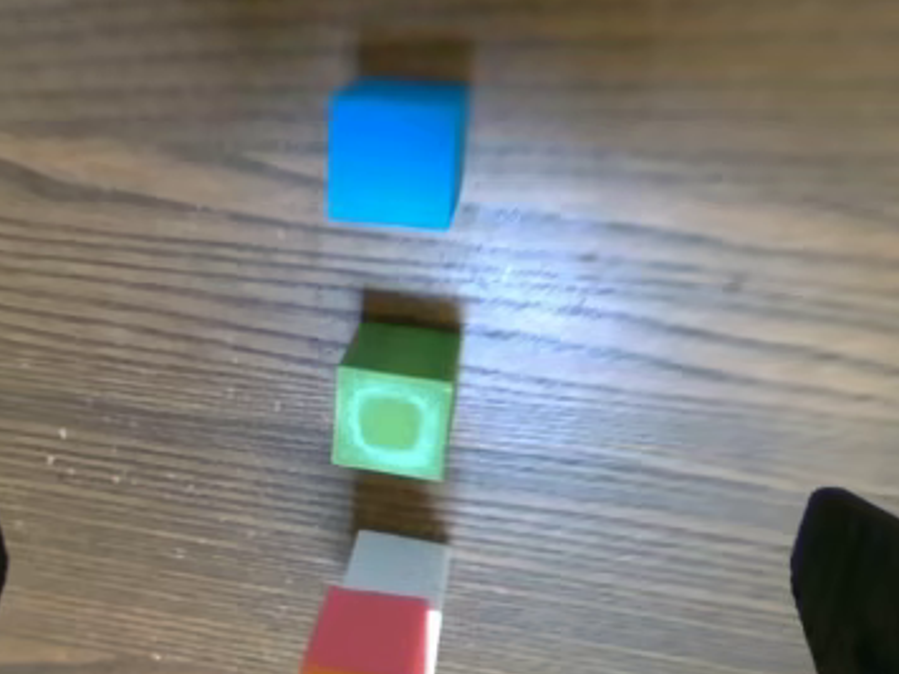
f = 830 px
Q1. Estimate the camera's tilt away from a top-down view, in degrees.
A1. 24 deg.

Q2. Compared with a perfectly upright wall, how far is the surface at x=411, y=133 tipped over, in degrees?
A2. 87 deg.

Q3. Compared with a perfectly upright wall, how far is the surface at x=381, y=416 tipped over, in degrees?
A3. 87 deg.

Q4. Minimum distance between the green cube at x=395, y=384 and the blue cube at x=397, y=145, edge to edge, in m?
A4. 0.032 meters.

